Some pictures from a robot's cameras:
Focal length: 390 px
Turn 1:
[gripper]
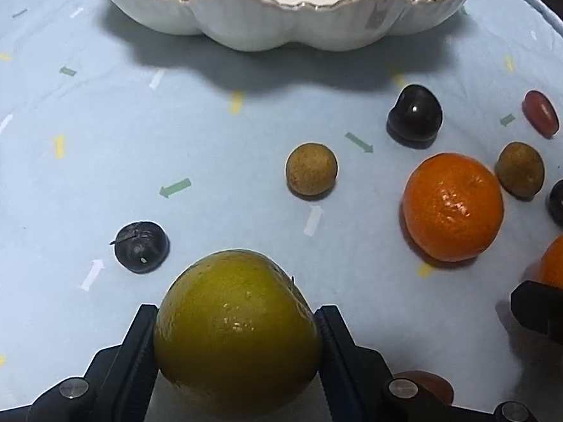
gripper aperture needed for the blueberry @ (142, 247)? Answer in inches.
0.9
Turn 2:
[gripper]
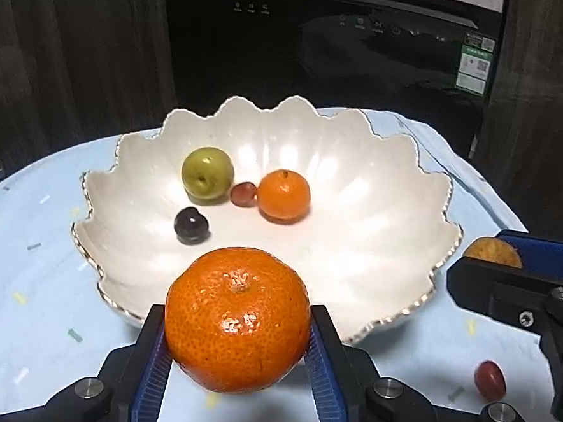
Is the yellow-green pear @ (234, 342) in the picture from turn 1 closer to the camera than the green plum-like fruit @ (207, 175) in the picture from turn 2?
yes
